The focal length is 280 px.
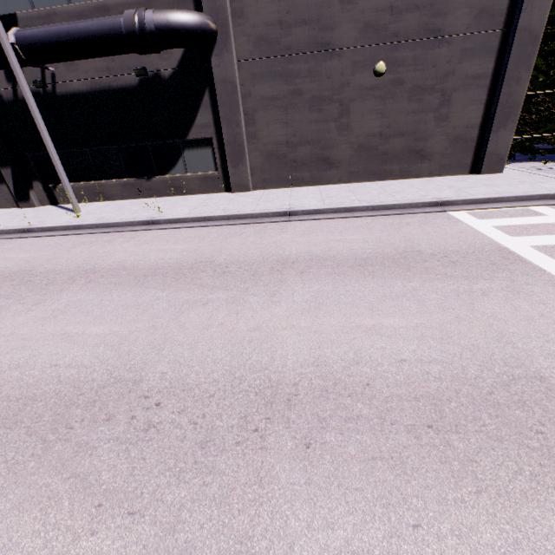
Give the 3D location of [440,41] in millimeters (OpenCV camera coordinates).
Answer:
(5978, -8689, 10203)

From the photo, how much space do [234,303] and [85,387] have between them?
2535mm

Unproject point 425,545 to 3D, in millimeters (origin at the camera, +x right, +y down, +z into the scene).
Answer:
(1117, 2020, 2096)

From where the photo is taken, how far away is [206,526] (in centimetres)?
230

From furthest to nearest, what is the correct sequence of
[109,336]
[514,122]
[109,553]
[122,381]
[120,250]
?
1. [514,122]
2. [120,250]
3. [109,336]
4. [122,381]
5. [109,553]

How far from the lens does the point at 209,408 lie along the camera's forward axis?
3295 millimetres

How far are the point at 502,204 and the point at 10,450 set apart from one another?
12.4 metres

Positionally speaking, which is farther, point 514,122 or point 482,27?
point 514,122

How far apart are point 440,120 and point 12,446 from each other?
15.2 meters

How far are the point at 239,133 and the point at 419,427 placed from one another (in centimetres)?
1225

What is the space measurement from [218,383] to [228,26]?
12528mm

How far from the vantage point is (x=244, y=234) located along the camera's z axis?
8.62m

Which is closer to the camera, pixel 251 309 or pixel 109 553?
pixel 109 553

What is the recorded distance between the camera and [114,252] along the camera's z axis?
26.8ft

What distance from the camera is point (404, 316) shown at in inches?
176

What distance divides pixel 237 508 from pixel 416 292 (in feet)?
14.0

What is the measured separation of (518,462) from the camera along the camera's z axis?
8.28 feet

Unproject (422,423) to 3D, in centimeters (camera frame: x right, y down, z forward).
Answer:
(153, 153, 291)

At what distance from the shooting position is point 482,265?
5.70 metres

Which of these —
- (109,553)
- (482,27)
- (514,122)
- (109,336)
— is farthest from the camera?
(514,122)

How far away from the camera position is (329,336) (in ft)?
13.8

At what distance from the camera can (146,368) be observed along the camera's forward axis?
3.95 meters

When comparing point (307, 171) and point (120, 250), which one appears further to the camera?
point (307, 171)
